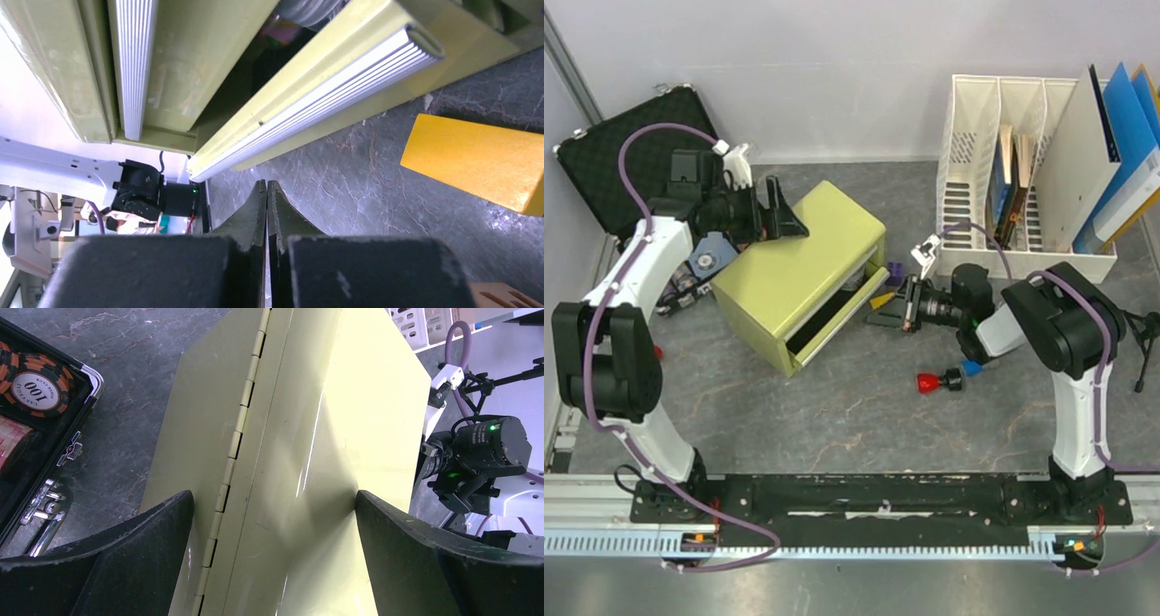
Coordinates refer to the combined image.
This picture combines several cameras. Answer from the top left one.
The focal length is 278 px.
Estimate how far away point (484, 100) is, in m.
0.111
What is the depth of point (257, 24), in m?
0.123
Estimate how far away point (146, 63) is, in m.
0.129
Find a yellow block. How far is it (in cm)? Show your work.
Location: (477, 161)
Endpoints: (470, 193), (483, 123)
Apparent size = sqrt((483 - 470)**2 + (193 - 123)**2) = 71 px
Physical size ~ 2.5 cm
Distance = focal length * physical size / apparent size = 278 * 2.5 / 71 = 9.8 cm
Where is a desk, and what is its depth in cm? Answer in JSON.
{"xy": [359, 193], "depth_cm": 16.5}
